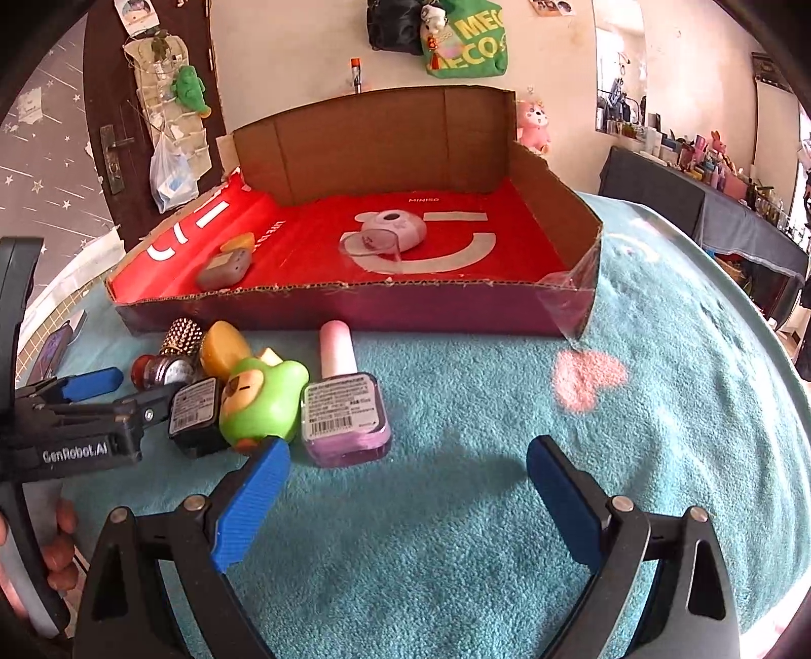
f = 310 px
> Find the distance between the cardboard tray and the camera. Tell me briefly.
Approximately 30.9 cm.
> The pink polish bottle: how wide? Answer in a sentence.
My estimate is 3.3 cm.
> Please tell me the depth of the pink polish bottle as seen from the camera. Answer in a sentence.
I'd say 11.4 cm.
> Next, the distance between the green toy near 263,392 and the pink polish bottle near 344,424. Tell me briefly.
3.5 cm
